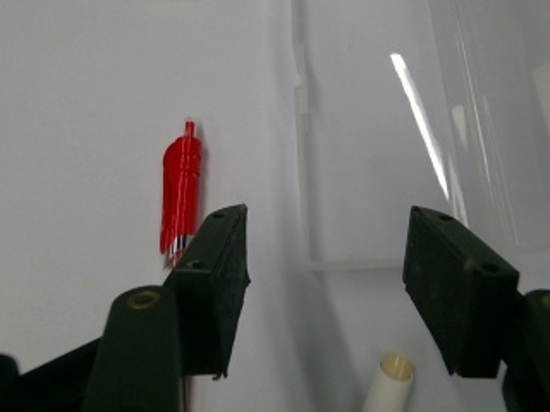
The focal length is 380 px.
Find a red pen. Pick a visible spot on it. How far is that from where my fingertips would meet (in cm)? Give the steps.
Where the fingertips would meet: pixel (319, 227), depth ≈ 11.2 cm
Red pen: pixel (183, 157), depth ≈ 15.7 cm
Ahead = object depth - fingertip depth = 15.7 - 11.2 = 4.5 cm
Right of the fingertips ≈ -5.4 cm
Down from the fingertips ≈ -2.7 cm
Total distance = sqrt(ahead^2 + right^2 + down^2) = sqrt(4.5^2 + (-5.4)^2 + (-2.7)^2) = 7.5 cm
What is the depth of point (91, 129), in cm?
17.4
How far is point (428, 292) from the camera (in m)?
0.088
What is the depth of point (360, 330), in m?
0.143
